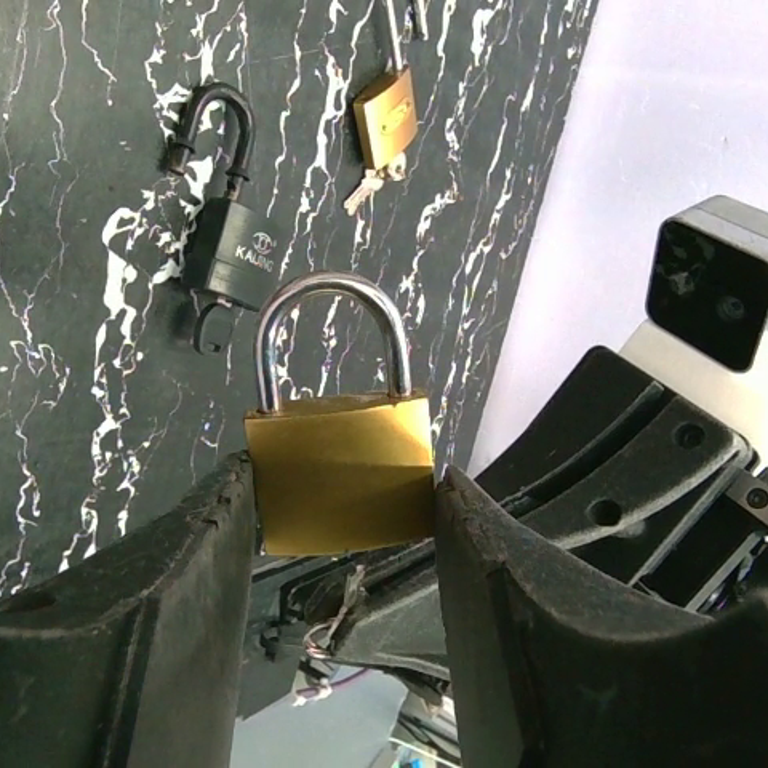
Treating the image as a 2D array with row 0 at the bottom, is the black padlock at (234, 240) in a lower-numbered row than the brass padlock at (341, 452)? no
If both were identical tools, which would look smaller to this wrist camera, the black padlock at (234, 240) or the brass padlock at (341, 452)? the black padlock
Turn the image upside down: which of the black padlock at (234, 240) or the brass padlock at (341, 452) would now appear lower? the black padlock
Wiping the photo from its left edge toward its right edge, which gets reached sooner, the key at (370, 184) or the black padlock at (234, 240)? the black padlock
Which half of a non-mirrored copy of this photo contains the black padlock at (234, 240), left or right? left
